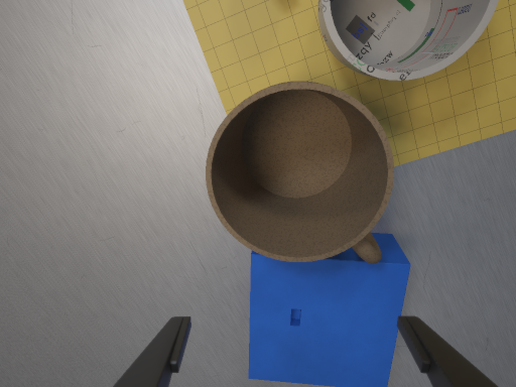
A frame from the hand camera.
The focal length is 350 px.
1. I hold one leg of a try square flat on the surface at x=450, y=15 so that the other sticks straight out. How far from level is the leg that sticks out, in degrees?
4 degrees
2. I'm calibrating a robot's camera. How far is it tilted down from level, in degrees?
70 degrees
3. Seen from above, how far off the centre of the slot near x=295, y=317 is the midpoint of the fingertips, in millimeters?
93 millimeters
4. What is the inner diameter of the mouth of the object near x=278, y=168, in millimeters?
92 millimeters
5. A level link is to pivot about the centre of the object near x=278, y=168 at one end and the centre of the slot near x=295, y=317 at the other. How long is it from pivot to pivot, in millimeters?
120 millimeters
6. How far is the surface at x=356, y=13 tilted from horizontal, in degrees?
0 degrees
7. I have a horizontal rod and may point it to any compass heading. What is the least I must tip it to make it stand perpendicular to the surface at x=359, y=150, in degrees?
5 degrees
